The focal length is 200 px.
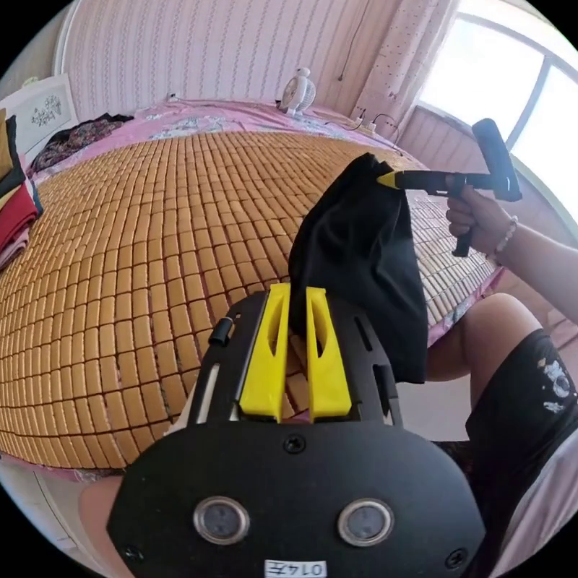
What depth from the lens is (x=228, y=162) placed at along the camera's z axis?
539mm

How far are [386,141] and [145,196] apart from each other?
1688mm

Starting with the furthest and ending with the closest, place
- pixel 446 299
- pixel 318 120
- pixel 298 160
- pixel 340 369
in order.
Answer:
pixel 318 120
pixel 298 160
pixel 446 299
pixel 340 369

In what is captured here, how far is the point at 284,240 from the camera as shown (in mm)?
378

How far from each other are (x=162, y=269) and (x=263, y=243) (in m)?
0.182

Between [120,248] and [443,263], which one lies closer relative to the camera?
[120,248]

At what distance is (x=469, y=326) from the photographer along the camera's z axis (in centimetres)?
38.1

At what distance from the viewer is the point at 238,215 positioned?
399mm

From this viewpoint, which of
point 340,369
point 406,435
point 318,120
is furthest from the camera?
point 318,120

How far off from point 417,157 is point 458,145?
0.485 meters

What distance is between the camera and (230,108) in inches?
41.38

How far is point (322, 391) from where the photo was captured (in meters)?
0.066

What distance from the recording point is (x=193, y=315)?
26.8cm

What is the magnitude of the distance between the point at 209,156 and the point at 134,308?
0.545 metres

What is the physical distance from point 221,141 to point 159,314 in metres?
0.720

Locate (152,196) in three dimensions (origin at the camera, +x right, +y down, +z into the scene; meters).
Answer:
(-0.331, -0.219, 0.398)

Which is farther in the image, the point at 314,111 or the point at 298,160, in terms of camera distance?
the point at 314,111

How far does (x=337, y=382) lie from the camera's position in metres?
0.068

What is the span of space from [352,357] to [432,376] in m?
0.616

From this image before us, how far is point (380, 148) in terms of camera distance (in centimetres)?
105.7

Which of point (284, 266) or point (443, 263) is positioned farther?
point (443, 263)

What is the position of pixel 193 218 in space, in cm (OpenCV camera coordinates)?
(-19.3, -14.0, 37.2)

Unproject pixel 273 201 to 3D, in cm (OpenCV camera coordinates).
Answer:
(-3.8, -20.5, 45.5)
